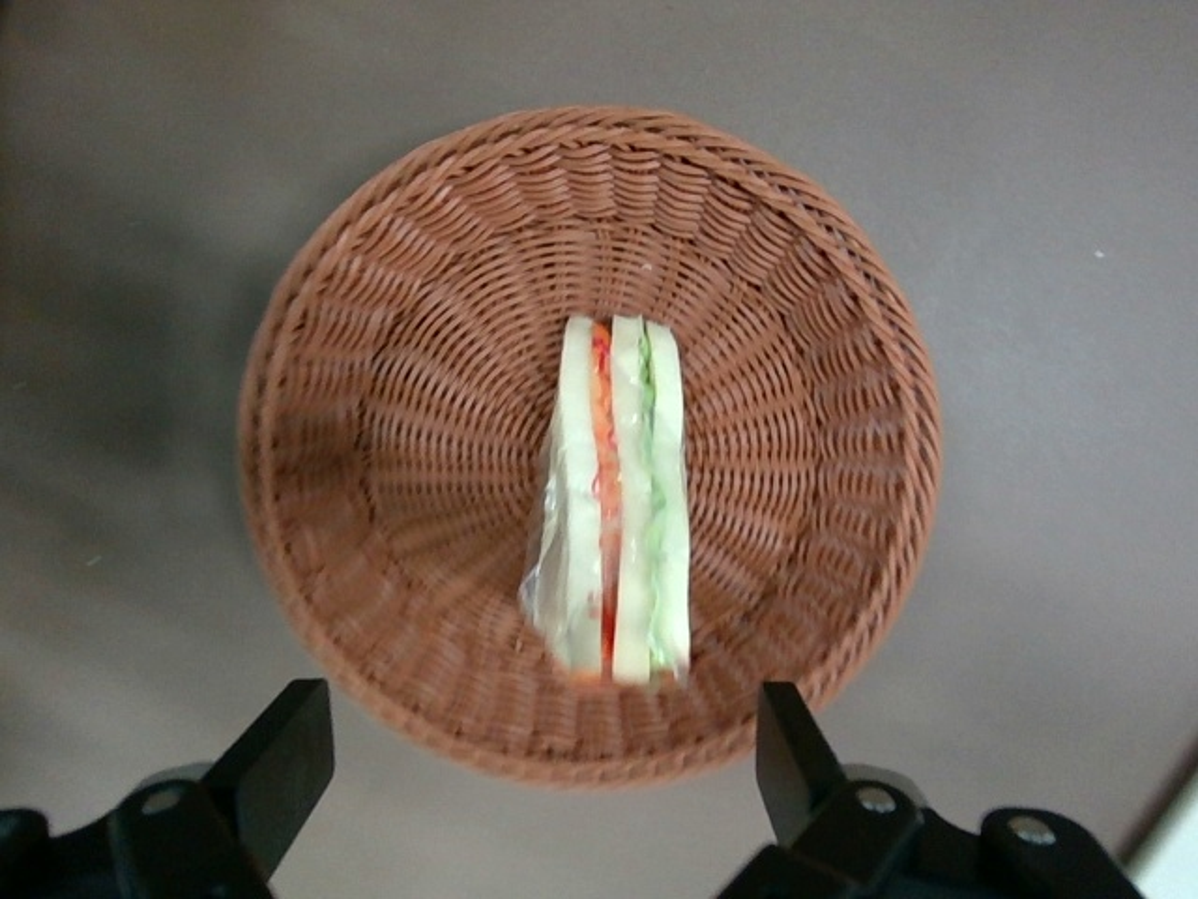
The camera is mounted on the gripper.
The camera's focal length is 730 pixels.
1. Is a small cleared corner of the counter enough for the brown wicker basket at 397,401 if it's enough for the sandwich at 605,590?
no
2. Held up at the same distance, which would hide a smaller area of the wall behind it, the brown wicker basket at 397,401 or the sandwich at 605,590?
the sandwich
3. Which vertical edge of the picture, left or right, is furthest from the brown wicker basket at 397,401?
right
